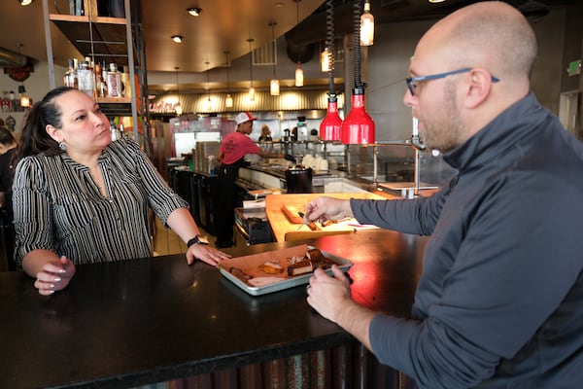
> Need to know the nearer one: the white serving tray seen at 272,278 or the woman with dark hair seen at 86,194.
That would be the white serving tray.
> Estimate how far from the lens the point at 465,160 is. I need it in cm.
Estimated at 111.2 cm.
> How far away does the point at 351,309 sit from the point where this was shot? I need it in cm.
118.3 cm, roughly.
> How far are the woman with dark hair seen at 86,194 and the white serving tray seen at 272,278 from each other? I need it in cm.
It's about 74.4 cm.
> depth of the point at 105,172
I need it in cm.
About 184.9 cm.
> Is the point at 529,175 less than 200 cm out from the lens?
Yep
